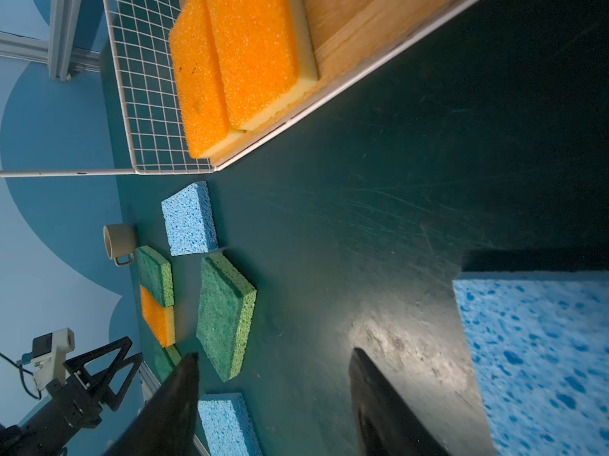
Starting from the current fingertip position, how should the arm move in the gripper frame to reach the yellow sponge at pixel (260,30) in meters?
The gripper-frame move from the fingertips to the yellow sponge at pixel (260,30) is 0.005 metres left, 0.114 metres up and 0.126 metres forward.

Before grasping the green sponge at pixel (228,293), should you move the gripper right? Return a boolean.
false

Is the orange sponge at pixel (158,315) right of the gripper or left of it?
Relative to the end effector, the orange sponge at pixel (158,315) falls on the left.

